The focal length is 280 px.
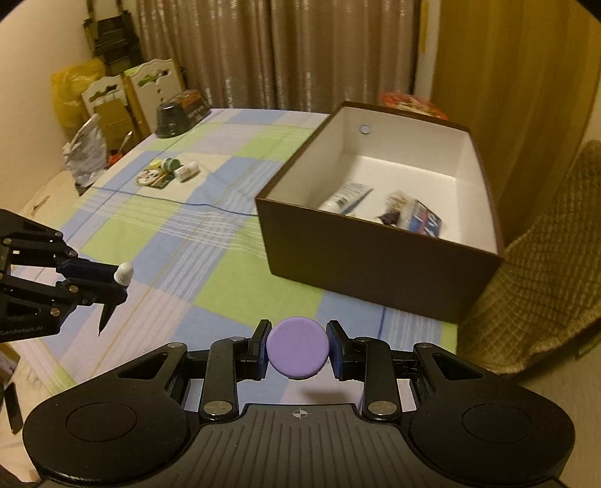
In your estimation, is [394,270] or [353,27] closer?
[394,270]

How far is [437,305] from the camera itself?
269 mm

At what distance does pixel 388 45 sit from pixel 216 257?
139.9 cm

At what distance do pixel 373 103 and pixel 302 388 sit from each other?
1533 millimetres

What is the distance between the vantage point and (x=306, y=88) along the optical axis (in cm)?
141.5

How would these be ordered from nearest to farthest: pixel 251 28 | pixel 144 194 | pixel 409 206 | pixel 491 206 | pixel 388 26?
pixel 491 206 → pixel 409 206 → pixel 144 194 → pixel 388 26 → pixel 251 28

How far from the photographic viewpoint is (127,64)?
1402 millimetres

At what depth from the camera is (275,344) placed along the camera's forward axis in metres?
0.106

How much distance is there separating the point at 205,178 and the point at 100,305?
307 mm

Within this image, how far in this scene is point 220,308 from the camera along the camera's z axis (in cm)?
31.7

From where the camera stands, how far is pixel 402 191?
44.9 cm

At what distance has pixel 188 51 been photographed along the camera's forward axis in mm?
1354

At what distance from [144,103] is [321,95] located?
0.976 m

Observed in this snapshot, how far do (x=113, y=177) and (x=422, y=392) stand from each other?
2.397ft

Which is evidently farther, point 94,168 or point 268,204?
point 94,168

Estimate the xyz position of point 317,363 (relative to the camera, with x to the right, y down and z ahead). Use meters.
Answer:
(0.007, 0.040, 0.104)

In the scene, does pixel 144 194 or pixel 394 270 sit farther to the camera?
pixel 144 194

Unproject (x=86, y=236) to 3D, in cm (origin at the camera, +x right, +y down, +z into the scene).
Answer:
(-40.4, -4.4, 42.1)

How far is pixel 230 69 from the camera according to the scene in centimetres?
140.5

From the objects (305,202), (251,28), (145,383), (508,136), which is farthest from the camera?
(251,28)

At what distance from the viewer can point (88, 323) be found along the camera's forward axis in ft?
0.988

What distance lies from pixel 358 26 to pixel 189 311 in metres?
1.506

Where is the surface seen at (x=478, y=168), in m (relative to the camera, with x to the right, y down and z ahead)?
(0.250, -0.127, 0.320)
